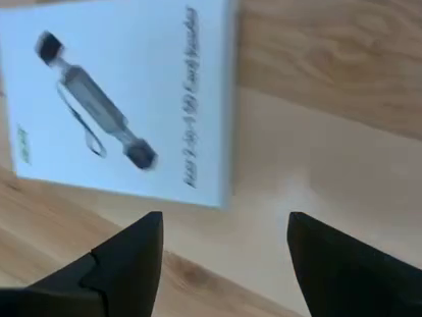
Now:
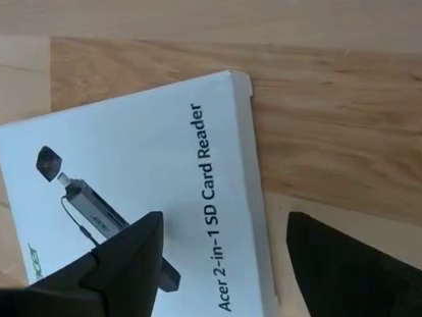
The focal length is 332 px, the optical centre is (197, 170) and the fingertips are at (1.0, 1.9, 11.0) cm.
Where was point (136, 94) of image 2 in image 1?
out of view
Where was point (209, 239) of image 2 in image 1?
[183, 124]
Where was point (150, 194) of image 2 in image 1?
[139, 81]
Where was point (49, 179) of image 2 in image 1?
[46, 63]
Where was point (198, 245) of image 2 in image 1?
[172, 128]
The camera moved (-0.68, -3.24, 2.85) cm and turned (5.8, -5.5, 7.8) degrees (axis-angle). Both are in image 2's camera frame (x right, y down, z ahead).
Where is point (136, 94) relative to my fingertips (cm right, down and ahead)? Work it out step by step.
Match in image 1: out of view, so can't triangulate
Depth by eye ~ 11.7 cm
Right of the camera = (x - centre x) * depth / focal length = (136 - 197) * 11.7 / 332 = -2.1 cm
Down from the camera = (y - centre y) * depth / focal length = (94 - 170) * 11.7 / 332 = -2.7 cm
Offset = (right, down, depth) - fingertips = (-2.1, -2.7, 11.7) - (1.0, 1.9, 11.0) = (-3.1, -4.6, 0.7) cm
Is that point where the fingertips would close? no
